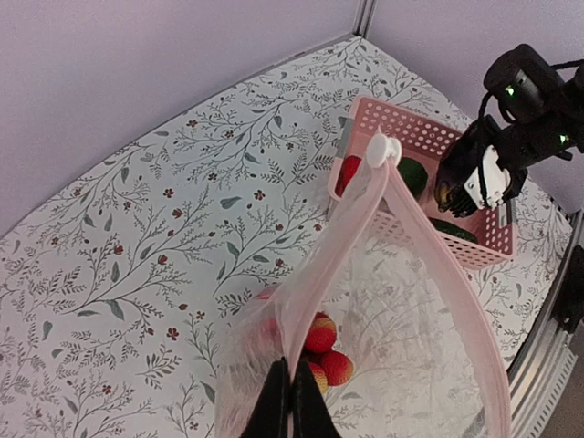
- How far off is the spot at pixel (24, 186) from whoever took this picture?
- 15.1 inches from the camera.
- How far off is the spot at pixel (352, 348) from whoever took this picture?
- 14.7 inches from the camera.
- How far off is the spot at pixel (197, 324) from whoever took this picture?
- 14.8 inches from the camera.
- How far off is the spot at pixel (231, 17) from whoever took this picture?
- 18.3 inches from the camera.
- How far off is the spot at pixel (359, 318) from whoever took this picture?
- 15.5 inches from the camera.
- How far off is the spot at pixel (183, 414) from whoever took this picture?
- 12.7 inches from the camera.
